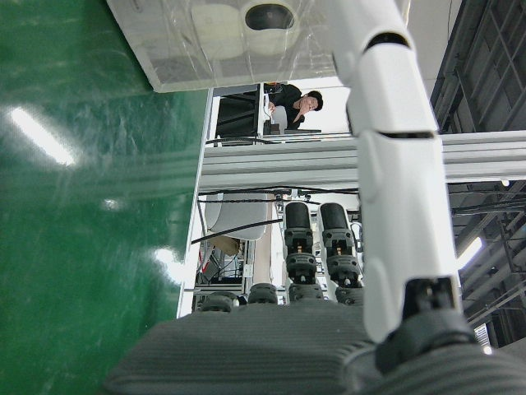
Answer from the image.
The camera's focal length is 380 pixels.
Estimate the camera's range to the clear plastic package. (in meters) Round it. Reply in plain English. Around 0.22m.
